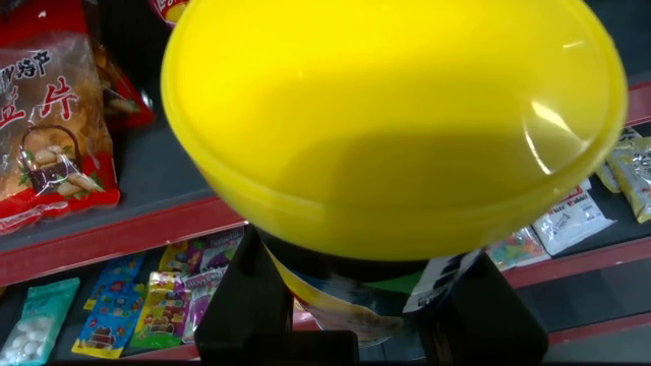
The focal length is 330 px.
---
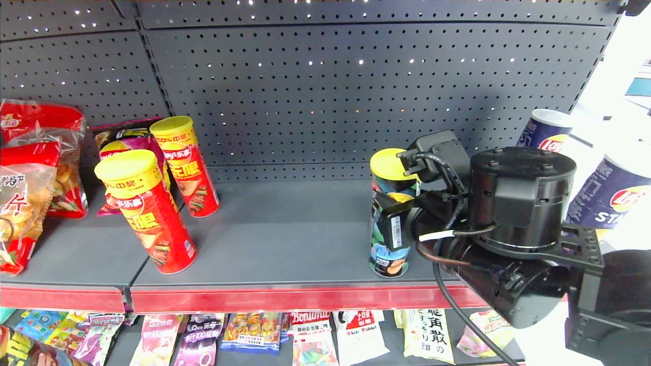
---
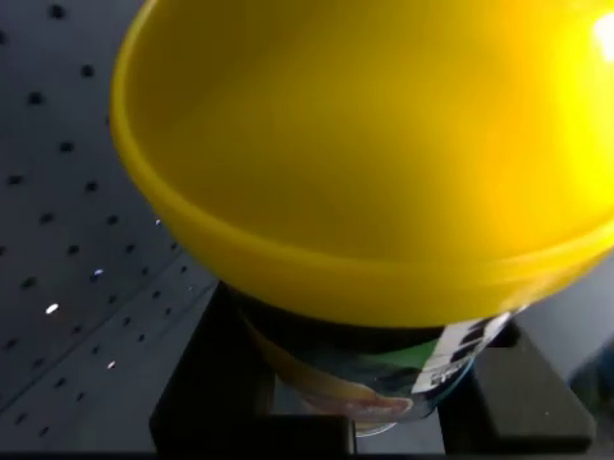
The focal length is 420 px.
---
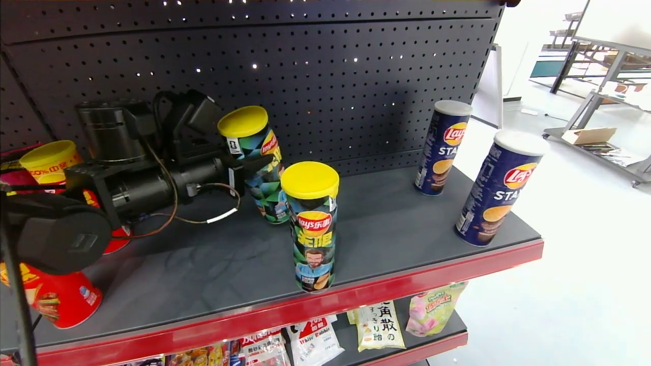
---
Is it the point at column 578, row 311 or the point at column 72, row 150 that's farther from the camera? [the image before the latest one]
The point at column 578, row 311.
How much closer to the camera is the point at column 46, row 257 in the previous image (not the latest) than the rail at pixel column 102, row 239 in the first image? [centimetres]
13.7 centimetres.
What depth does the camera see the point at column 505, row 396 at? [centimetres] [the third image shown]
6.9 centimetres.
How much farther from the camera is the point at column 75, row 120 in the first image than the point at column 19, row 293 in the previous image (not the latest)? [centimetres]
15.6 centimetres.
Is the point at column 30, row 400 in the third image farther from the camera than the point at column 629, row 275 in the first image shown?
No.
